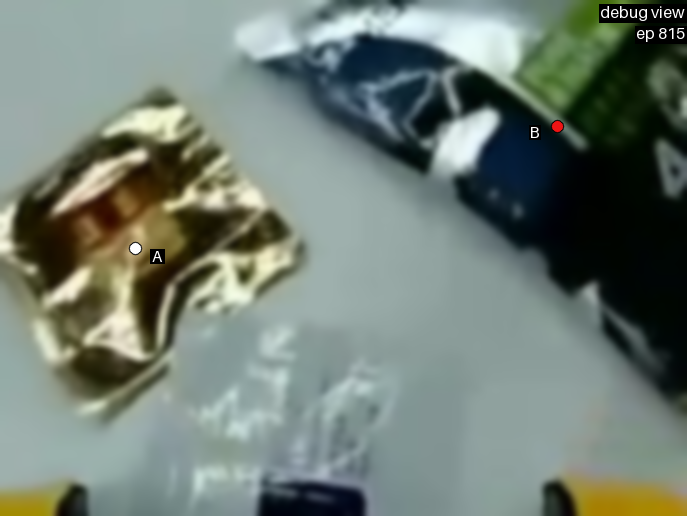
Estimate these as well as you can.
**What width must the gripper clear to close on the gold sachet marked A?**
6.1 centimeters

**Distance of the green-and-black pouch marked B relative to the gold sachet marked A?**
11.0 centimeters

